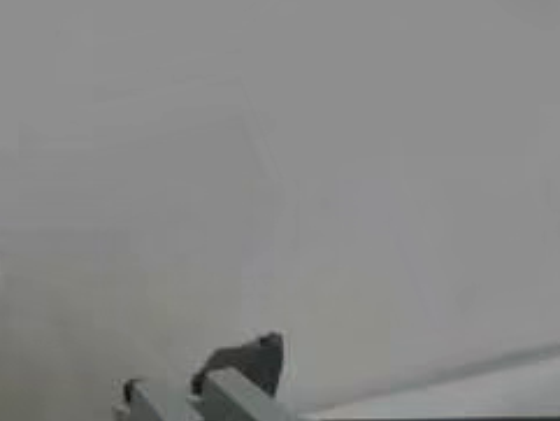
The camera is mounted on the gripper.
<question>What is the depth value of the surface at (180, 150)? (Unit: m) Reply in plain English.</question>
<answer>Relative to the camera, the surface at (180, 150) sits at a depth of 0.684m.</answer>
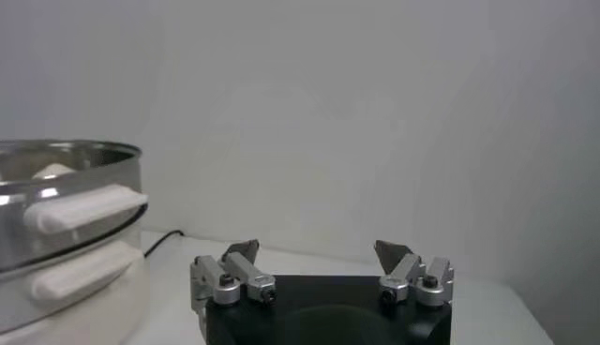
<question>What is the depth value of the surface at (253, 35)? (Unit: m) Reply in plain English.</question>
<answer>Relative to the camera, the surface at (253, 35) sits at a depth of 0.537m.</answer>
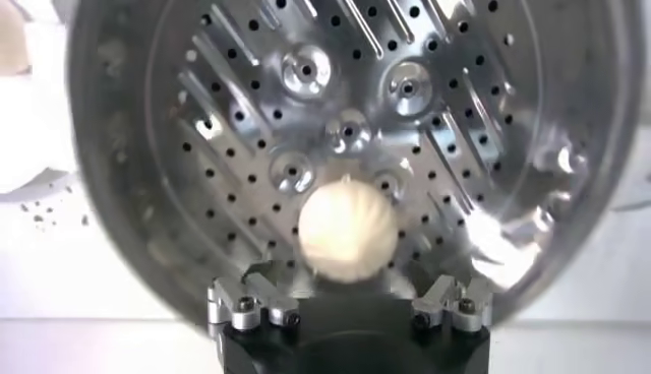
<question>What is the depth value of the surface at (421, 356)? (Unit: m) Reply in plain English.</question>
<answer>Relative to the camera, the surface at (421, 356) sits at a depth of 0.127m.</answer>
